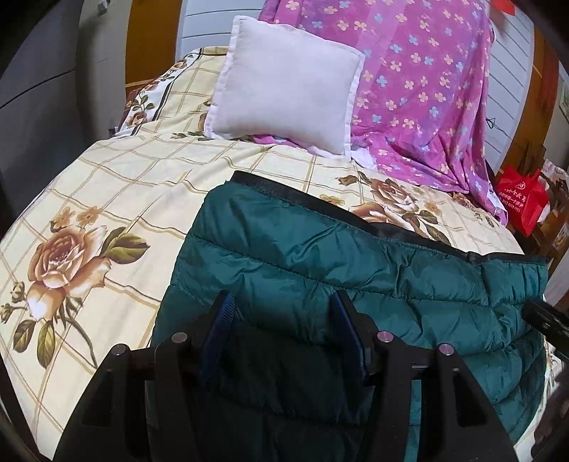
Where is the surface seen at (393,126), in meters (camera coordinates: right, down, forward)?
(0.411, -0.423, 0.676)

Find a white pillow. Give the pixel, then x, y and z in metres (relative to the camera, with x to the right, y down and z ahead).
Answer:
[285, 85], at (0.001, -0.386, 0.456)

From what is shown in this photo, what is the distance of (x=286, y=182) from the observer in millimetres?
377

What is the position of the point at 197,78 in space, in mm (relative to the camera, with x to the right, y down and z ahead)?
(-284, -522, 532)

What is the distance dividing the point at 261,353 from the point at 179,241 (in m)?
0.196

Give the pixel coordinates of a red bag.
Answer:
[519, 199]

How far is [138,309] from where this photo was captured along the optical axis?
0.176 metres

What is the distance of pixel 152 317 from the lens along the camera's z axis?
17.4 centimetres

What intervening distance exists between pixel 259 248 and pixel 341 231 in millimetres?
52

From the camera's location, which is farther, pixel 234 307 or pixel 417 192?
pixel 417 192

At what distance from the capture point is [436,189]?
0.609 metres

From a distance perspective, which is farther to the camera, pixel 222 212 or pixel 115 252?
pixel 115 252

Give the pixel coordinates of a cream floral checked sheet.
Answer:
[107,199]

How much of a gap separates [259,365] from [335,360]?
38mm

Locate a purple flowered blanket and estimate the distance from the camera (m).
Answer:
(427, 89), 0.535 m

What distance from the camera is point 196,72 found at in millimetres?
523

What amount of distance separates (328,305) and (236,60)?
2.001 ft

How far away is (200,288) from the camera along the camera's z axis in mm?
116

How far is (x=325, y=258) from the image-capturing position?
0.416 feet

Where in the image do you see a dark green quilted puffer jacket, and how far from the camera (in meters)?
(320, 263), 0.126 meters

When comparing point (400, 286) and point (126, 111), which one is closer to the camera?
point (400, 286)

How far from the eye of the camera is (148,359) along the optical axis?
0.061 meters
